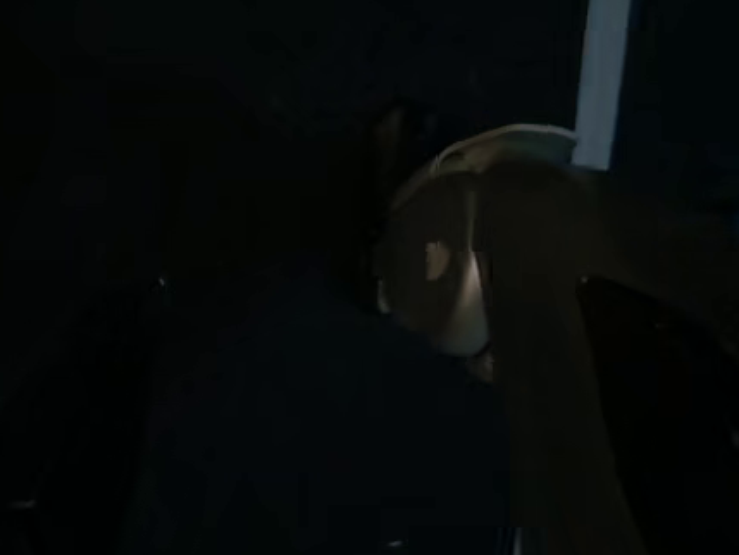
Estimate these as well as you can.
- How far is the surface at (341, 361) from me, looking through this camera? I need it in cm.
= 60.3
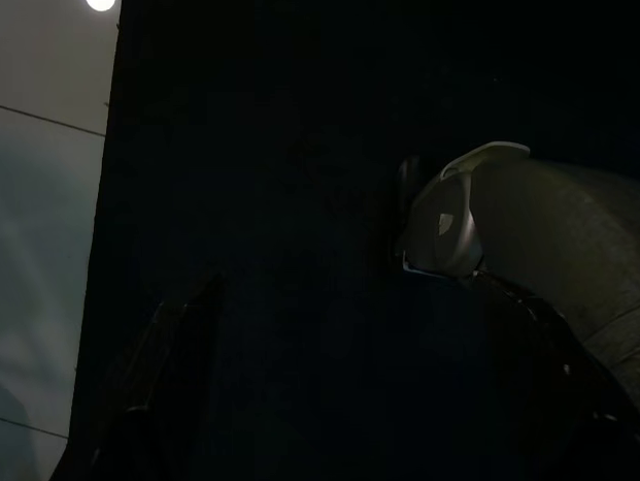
- How far is the surface at (120, 372) from me, looking through this camera? I need it in cm.
= 7.1
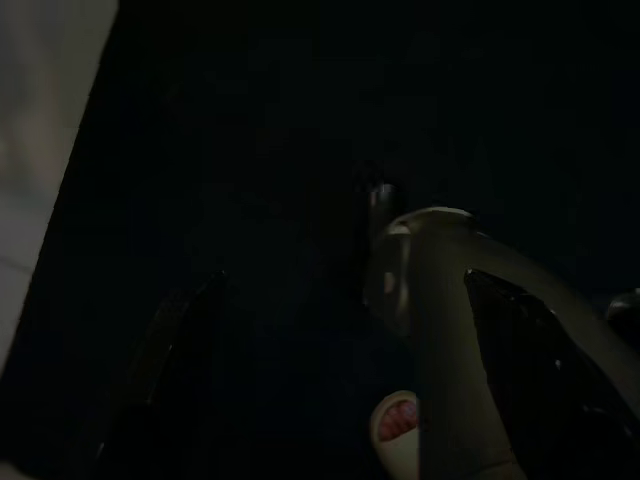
- How far is the surface at (405, 132) from me, looking through this camera? I need it in cm.
= 65.7
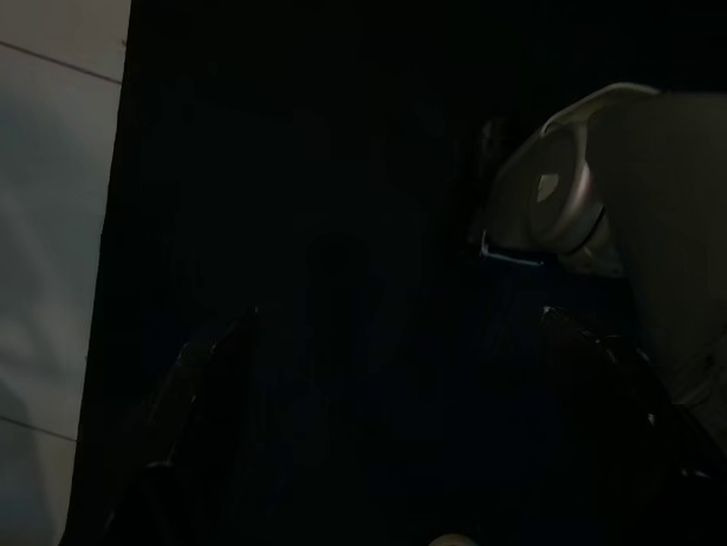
- How far is the surface at (36, 410) from me, looking through this camera? I need it in cm.
= 70.0
